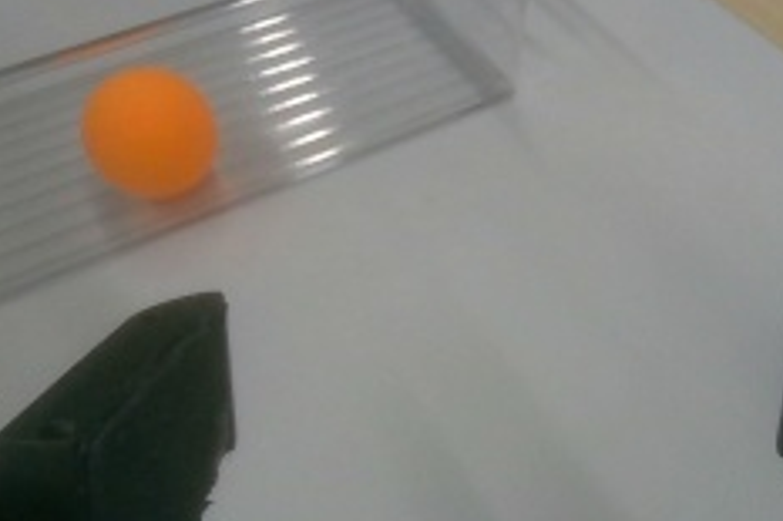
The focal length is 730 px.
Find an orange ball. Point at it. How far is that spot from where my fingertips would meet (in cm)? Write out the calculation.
Where the fingertips would meet: pixel (496, 324), depth ≈ 11.2 cm
Orange ball: pixel (149, 132), depth ≈ 22.2 cm
Forward = object depth - fingertip depth = 22.2 - 11.2 = 11.0 cm
Right of the fingertips ≈ -9.7 cm
Down from the fingertips ≈ -5.2 cm
Total distance = sqrt(forward^2 + right^2 + down^2) = sqrt(11.0^2 + (-9.7)^2 + (-5.2)^2) = 15.6 cm
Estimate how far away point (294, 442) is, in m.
0.20
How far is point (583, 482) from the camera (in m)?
0.19
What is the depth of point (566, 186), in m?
0.25
